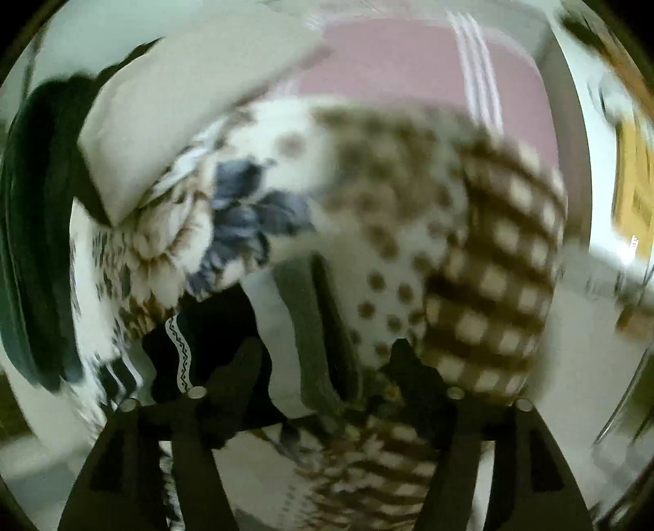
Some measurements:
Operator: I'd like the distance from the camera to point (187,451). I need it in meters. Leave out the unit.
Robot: 0.055
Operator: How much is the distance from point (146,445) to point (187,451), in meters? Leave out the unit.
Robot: 0.021
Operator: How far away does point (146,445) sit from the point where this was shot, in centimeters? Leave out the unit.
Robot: 5.6
